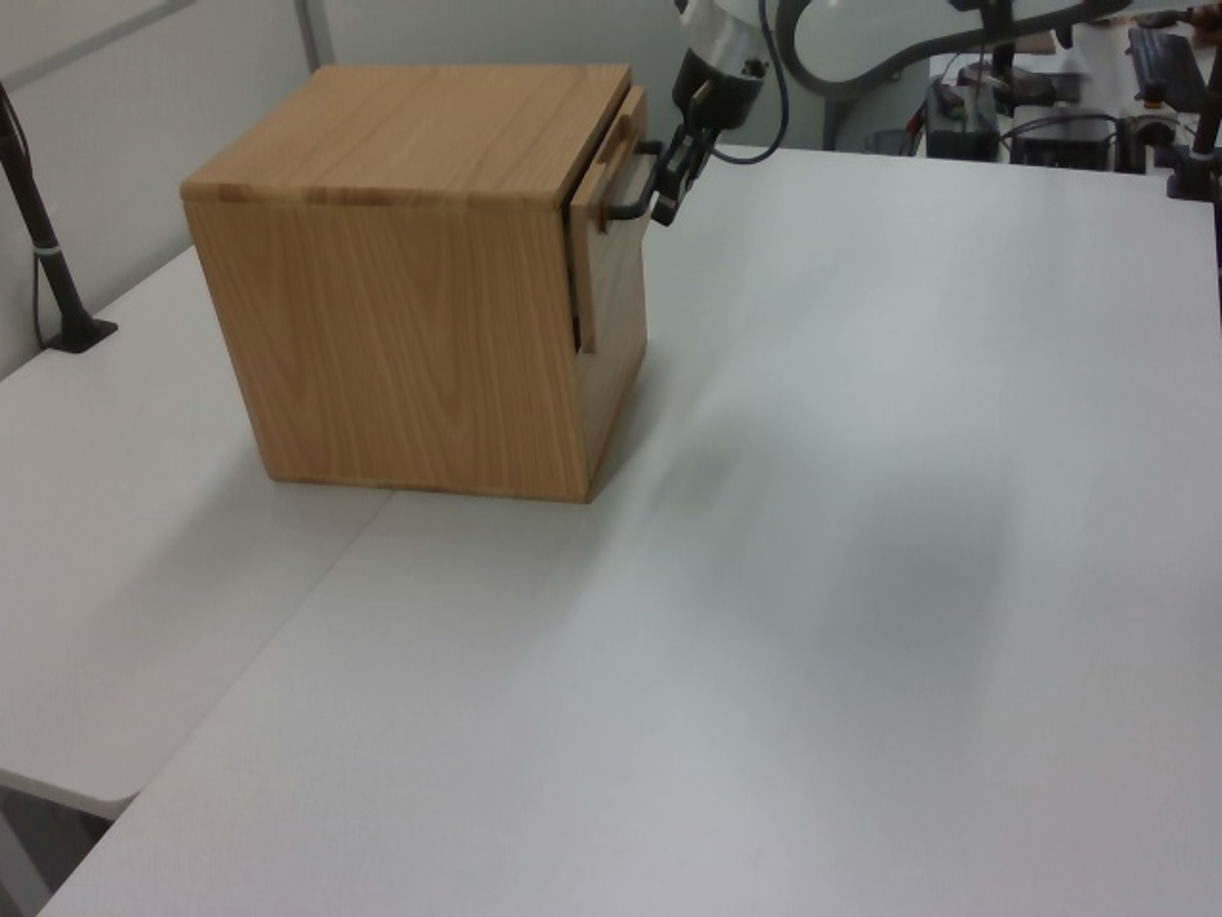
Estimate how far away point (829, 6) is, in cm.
85.8
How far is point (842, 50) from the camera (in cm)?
86.9
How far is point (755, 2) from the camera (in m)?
0.963
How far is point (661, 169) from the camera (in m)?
1.066
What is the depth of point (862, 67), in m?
0.876
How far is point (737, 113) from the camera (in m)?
1.046
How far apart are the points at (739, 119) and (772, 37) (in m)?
0.088
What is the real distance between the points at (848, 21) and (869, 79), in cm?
4.9
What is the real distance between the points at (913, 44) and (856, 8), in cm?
5.1
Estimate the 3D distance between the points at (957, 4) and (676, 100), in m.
0.288
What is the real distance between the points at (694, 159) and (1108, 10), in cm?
38.2
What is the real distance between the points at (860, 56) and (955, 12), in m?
0.072
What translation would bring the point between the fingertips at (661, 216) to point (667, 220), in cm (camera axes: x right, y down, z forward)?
0.5, 0.5, -0.7
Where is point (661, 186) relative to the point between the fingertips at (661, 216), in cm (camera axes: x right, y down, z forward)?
-0.2, -1.8, -5.6
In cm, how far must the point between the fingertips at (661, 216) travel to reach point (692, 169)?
7.2
